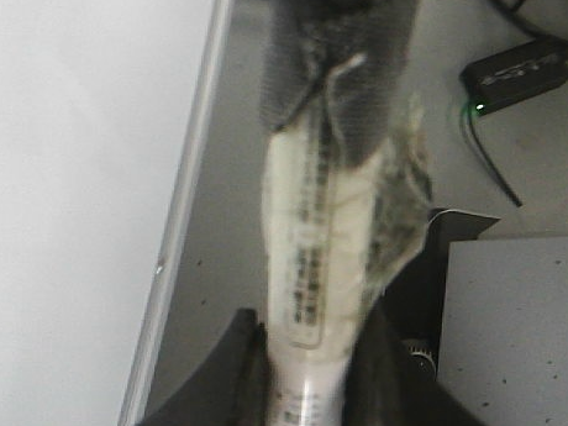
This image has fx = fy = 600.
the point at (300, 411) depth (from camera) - 0.099 meters
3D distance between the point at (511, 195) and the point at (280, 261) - 1.115 meters
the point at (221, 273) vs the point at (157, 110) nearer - the point at (157, 110)
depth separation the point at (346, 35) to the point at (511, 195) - 1.043 meters
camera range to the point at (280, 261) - 0.093 meters
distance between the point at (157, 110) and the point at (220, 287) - 0.703 meters
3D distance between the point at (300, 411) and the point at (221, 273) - 0.947 meters
